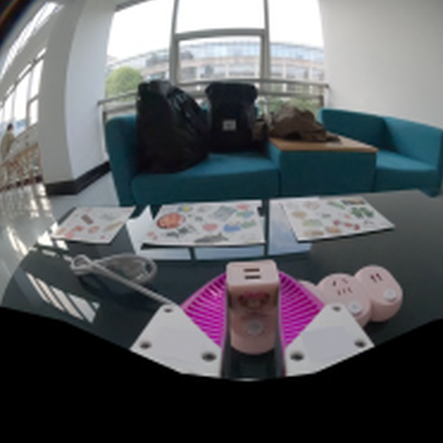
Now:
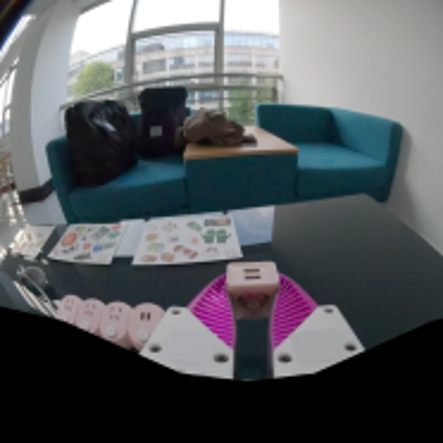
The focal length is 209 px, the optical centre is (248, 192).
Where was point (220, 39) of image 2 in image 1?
[266, 45]
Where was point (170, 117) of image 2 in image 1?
[244, 112]
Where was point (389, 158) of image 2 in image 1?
[439, 163]
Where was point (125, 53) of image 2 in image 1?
[168, 53]
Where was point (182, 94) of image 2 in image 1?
[251, 91]
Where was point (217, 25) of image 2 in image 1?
[263, 31]
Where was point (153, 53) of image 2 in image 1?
[199, 55]
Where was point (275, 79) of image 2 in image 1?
[321, 88]
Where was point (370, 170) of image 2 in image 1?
[427, 173]
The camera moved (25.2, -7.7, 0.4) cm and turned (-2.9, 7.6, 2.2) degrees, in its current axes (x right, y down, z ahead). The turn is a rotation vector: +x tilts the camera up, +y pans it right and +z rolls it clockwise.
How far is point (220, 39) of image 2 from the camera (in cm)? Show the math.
Same point in image 1: (266, 45)
Lens distortion: too large to triangulate
Depth by eye ≈ 233.0 cm
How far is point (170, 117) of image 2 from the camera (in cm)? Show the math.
Same point in image 1: (244, 112)
Lens distortion: too large to triangulate
Depth by eye ≈ 107.8 cm
